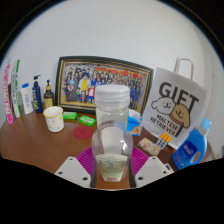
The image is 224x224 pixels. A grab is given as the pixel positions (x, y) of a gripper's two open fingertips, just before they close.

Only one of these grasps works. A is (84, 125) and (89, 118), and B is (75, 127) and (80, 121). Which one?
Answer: A

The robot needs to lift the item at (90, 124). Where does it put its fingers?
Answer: [[82, 124], [97, 121]]

